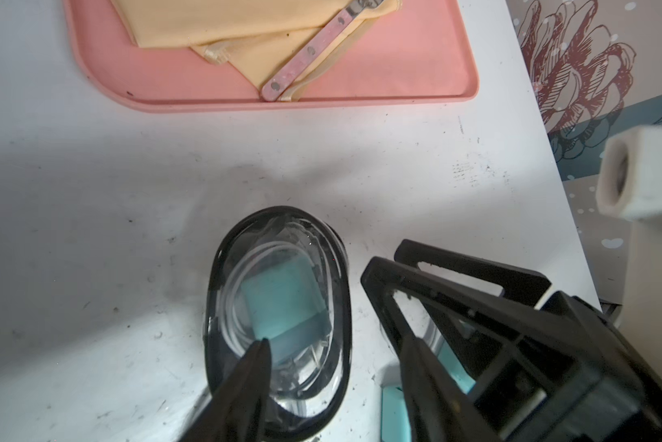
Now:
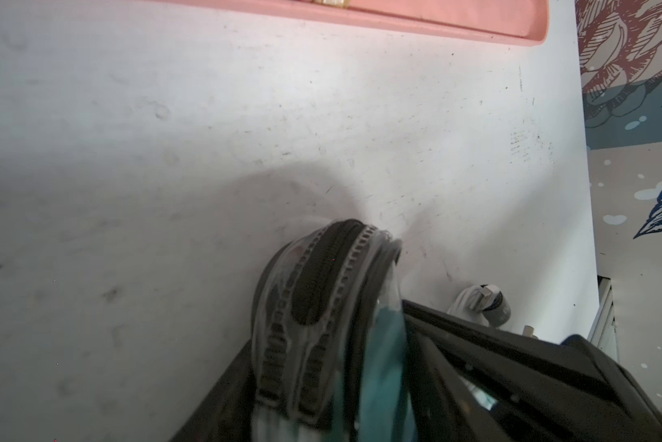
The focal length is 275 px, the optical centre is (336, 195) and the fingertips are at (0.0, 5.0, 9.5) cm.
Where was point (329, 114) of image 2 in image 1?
[290, 156]
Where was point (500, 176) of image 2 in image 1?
[443, 197]
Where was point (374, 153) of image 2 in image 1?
[321, 178]
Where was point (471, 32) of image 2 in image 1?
[397, 100]
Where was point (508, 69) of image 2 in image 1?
[446, 119]
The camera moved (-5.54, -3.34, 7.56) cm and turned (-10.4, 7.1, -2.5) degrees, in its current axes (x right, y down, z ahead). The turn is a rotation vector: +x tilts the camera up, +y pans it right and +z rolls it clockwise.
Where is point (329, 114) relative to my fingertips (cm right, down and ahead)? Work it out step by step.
Same point in image 1: (290, 156)
Lens distortion: small
With the camera's turn undone = (290, 156) rotated by (10.4, -7.1, 2.5) degrees = (254, 98)
Shift in x = 254 - 329 = -75 px
Pixels from centre = 254 - 336 = -82 px
Depth = (focal length · move right - pixels from centre · move ahead) / shift = (275 · (-5.54) - (-82) · 7.56) / (-75) = (-1523.5 - (-619.92)) / (-75) = -903.58 / (-75) = 12.0 cm
Right of the camera ≈ -0.3 cm
Down from the camera ≈ -3.3 cm
Offset = (right, down, depth) - fingertips = (-0.3, -3.3, 12.0) - (0.0, 5.0, 9.5) = (-0.3, -8.3, 2.5) cm
Is that point where the fingertips would close? no
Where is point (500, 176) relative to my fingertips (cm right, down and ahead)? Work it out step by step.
Same point in image 1: (443, 197)
Lens distortion: small
With the camera's turn undone = (443, 197) rotated by (10.4, -7.1, 2.5) degrees = (407, 151)
Shift in x = 407 - 500 = -93 px
Pixels from centre = 407 - 336 = 71 px
Depth = (focal length · move right - pixels from centre · move ahead) / shift = (275 · (-5.54) - 71 · 7.56) / (-93) = (-1523.5 - 536.76) / (-93) = -2060.26 / (-93) = 22.2 cm
Right of the camera = (x - centre x) · depth / focal length = (500 - 336) · 22.2 / 275 = 13.2 cm
Down from the camera = (y - centre y) · depth / focal length = (176 - 195) · 22.2 / 275 = -1.5 cm
Offset = (right, down, depth) - fingertips = (13.2, -1.5, 22.2) - (0.0, 5.0, 9.5) = (13.2, -6.5, 12.7) cm
Is that point where the fingertips would close? no
